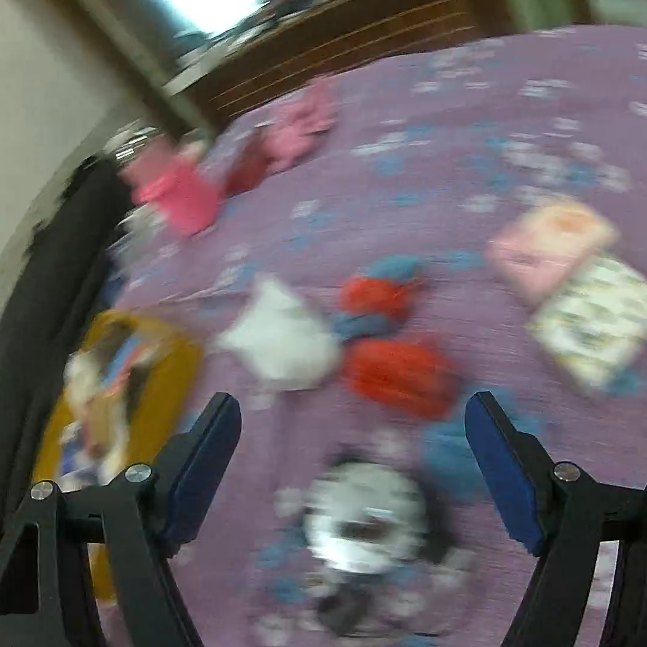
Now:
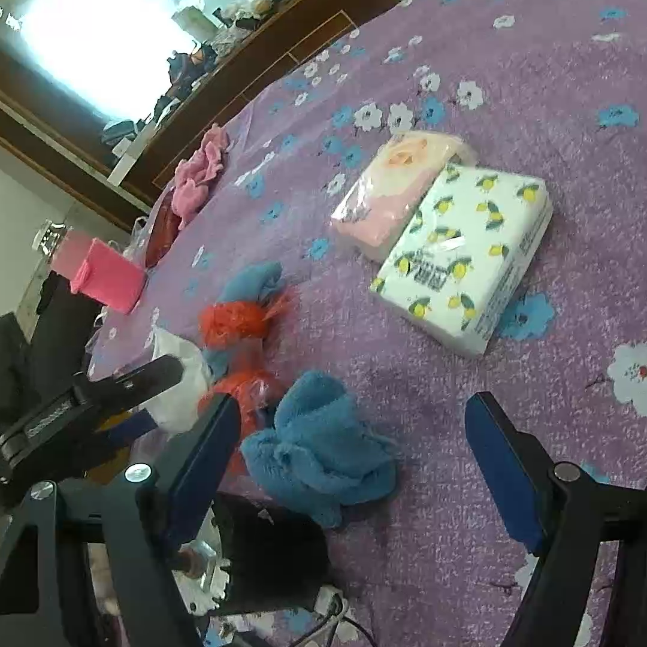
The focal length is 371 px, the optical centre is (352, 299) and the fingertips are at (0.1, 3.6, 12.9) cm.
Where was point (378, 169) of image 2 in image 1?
[545, 225]
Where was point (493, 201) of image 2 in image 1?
[637, 301]
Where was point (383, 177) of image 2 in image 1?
[549, 235]
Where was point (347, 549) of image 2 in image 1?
[466, 518]
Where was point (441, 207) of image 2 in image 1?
[597, 287]
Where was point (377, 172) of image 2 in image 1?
[543, 227]
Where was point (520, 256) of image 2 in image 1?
[643, 346]
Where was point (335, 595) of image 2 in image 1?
[464, 553]
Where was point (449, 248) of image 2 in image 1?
[599, 323]
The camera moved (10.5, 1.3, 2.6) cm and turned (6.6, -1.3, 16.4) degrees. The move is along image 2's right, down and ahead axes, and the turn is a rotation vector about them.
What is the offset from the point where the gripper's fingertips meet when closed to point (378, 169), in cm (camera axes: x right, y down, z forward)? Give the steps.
Match in image 1: (545, 225)
Lens distortion: too large to triangulate
Estimated depth ≈ 20.3 cm
Right of the camera ≈ 1.5 cm
Down from the camera ≈ -7.4 cm
From the fingertips = (right, down, depth) - fingertips = (1.5, -7.4, 20.3) - (0.1, 3.6, 12.9) = (1.4, -11.0, 7.4) cm
Would the fingertips close on that exact spot? no
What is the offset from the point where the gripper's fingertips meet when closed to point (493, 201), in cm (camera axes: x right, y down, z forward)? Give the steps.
Match in image 1: (637, 301)
Lens distortion: too large to triangulate
Estimated depth ≈ 14.3 cm
Right of the camera ≈ 5.9 cm
Down from the camera ≈ -4.1 cm
From the fingertips = (right, down, depth) - fingertips = (5.9, -4.1, 14.3) - (0.1, 3.6, 12.9) = (5.8, -7.7, 1.4) cm
Would the fingertips close on that exact spot? no
